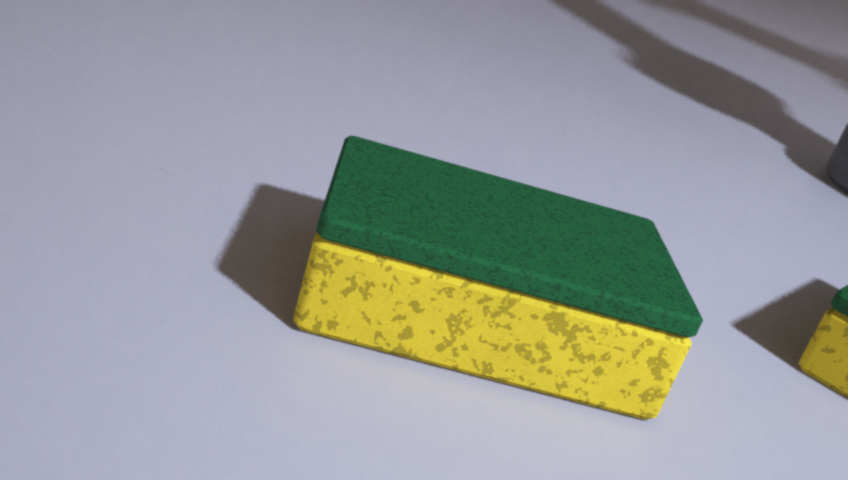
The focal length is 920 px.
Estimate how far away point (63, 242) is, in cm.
23.3
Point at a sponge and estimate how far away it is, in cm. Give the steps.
Position in the image: (496, 280)
Opposite edges: (316, 229), (697, 331)
Apparent size = sqrt((697 - 316)^2 + (331 - 229)^2) = 394 px
Real size: about 9.5 cm
Distance from the camera = focal length * real size / apparent size = 920 * 9.5 / 394 = 22.2 cm
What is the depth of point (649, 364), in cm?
22.7
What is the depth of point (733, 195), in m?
0.446
